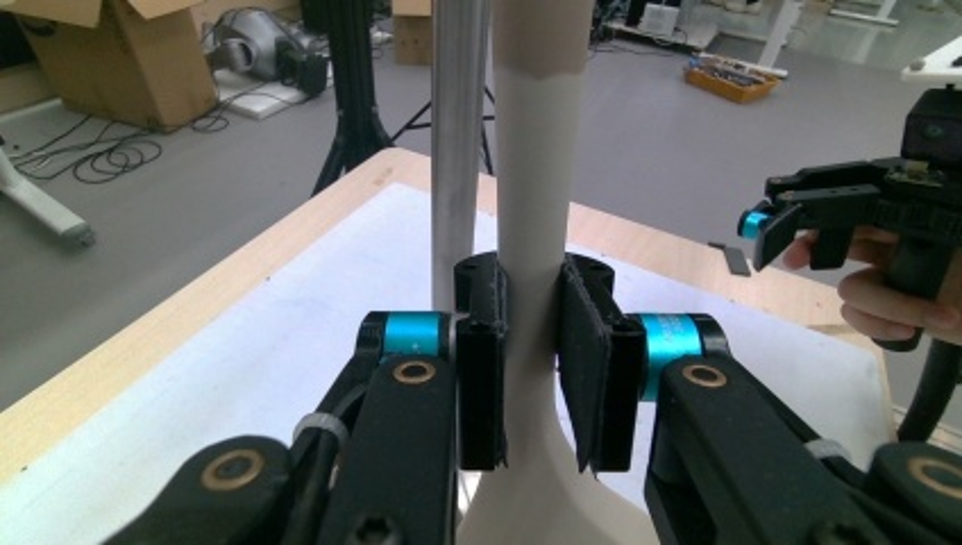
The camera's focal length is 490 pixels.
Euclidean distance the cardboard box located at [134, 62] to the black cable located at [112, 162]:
36 cm
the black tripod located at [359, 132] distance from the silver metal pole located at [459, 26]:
126 cm
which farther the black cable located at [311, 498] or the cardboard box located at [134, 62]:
the cardboard box
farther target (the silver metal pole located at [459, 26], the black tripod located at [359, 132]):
the black tripod
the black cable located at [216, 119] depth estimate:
201 cm
